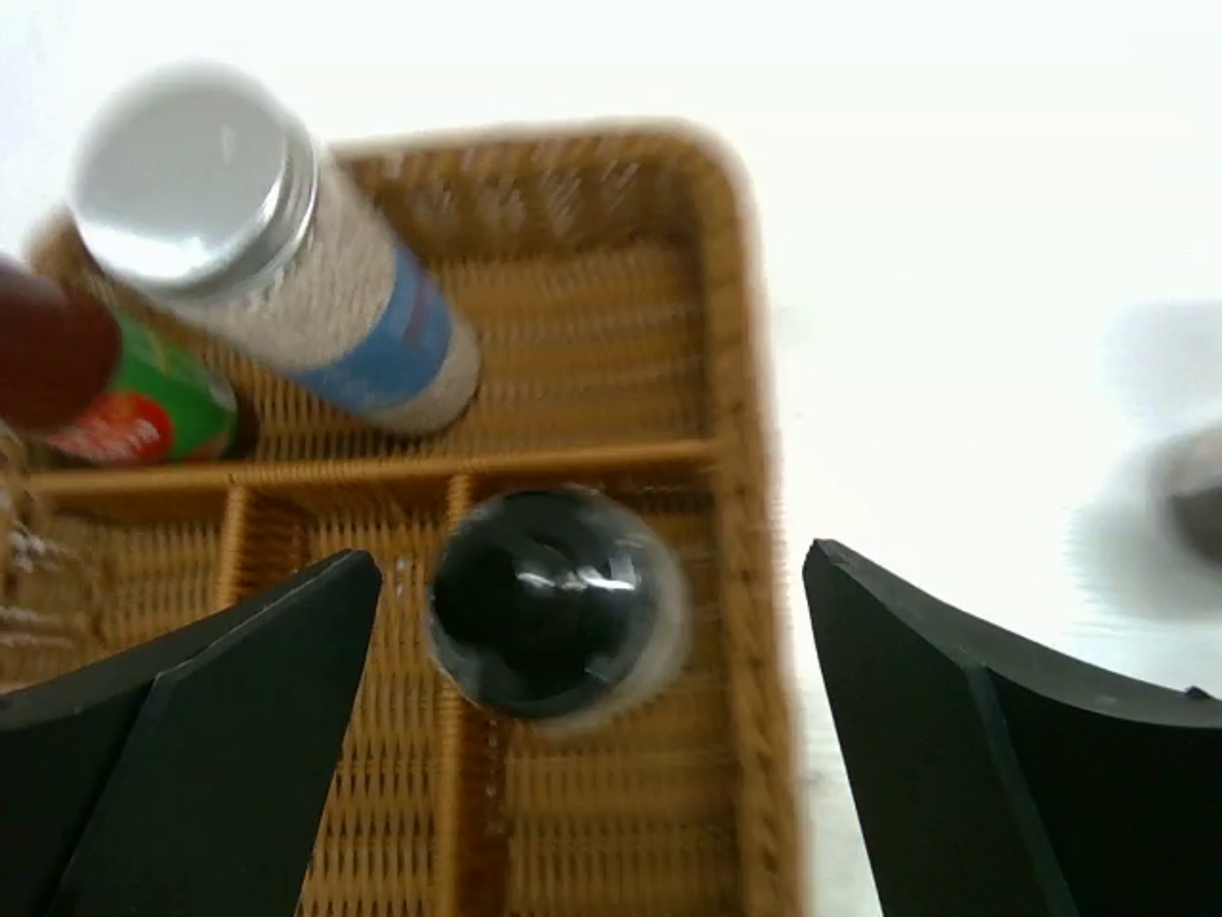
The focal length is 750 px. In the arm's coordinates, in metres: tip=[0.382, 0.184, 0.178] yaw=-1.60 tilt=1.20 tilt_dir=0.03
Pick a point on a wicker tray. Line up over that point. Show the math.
Wicker tray: pixel (587, 253)
Where the gripper would land: (608, 581)
Gap right in the image ≈ -0.027 m
Gap up in the image ≈ 0.160 m
Image right, in the arm's axes = (cos(yaw), sin(yaw)) = (cos(-1.60), sin(-1.60)) = (-0.029, -1.000)
Image up, in the arm's axes = (-sin(yaw), cos(yaw)) = (1.000, -0.029)
Move = gap right × image right + gap up × image up = -0.027 × (-0.029, -1.000) + 0.160 × (1.000, -0.029) = (0.161, 0.022) m
Goal = tip + move = (0.382, 0.184) + (0.161, 0.022) = (0.543, 0.206) m
Distance to move = √(0.161² + 0.022²) = 0.162 m
Already lined up (within 0.02 m)? 0.162 ≥ 0.02, so no
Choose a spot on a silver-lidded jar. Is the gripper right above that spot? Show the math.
Silver-lidded jar: pixel (210, 201)
Where the gripper would land: (608, 581)
Gap right in the image ≈ -0.089 m
Gap up in the image ≈ 0.087 m
Image right, in the arm's axes = (cos(yaw), sin(yaw)) = (cos(-1.60), sin(-1.60)) = (-0.029, -1.000)
Image up, in the arm's axes = (-sin(yaw), cos(yaw)) = (1.000, -0.029)
Move = gap right × image right + gap up × image up = -0.089 × (-0.029, -1.000) + 0.087 × (1.000, -0.029) = (0.090, 0.086) m
Goal = tip + move = (0.382, 0.184) + (0.090, 0.086) = (0.472, 0.270) m
Distance to move = √(0.090² + 0.086²) = 0.124 m
Lined up (within 0.02 m)? 0.124 ≥ 0.02, so no
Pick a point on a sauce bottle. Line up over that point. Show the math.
Sauce bottle: pixel (100, 390)
Where the gripper would land: (608, 581)
Gap right in the image ≈ -0.176 m
Gap up in the image ≈ 0.075 m
Image right, in the arm's axes = (cos(yaw), sin(yaw)) = (cos(-1.60), sin(-1.60)) = (-0.029, -1.000)
Image up, in the arm's axes = (-sin(yaw), cos(yaw)) = (1.000, -0.029)
Move = gap right × image right + gap up × image up = -0.176 × (-0.029, -1.000) + 0.075 × (1.000, -0.029) = (0.080, 0.174) m
Goal = tip + move = (0.382, 0.184) + (0.080, 0.174) = (0.462, 0.358) m
Distance to move = √(0.080² + 0.174²) = 0.192 m
Already lined up (within 0.02 m)? 0.192 ≥ 0.02, so no
